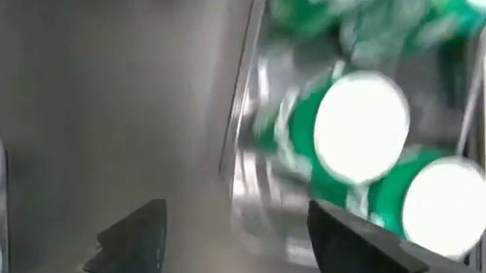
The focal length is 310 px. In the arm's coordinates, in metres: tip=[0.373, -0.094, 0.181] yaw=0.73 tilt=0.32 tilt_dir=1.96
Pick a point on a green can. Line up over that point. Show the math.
Green can: at (330, 135)
Where the gripper would land: (196, 167)
Gap right in the picture ≈ 0.064 m
Gap up in the picture ≈ 0.028 m
Picture right, in the arm's axes = (cos(yaw), sin(yaw)) = (cos(0.73), sin(0.73)) = (0.745, 0.667)
Picture up, in the arm's axes = (-sin(yaw), cos(yaw)) = (-0.667, 0.745)
Move = gap right · picture right + gap up · picture up = 0.064 · (0.745, 0.667) + 0.028 · (-0.667, 0.745) = (0.029, 0.064) m
Target = tip + move = (0.373, -0.094) + (0.029, 0.064) = (0.402, -0.030) m
Distance to move = √(0.029² + 0.064²) = 0.070 m
Lined up already (within 0.02 m)? 0.070 ≥ 0.02, so no
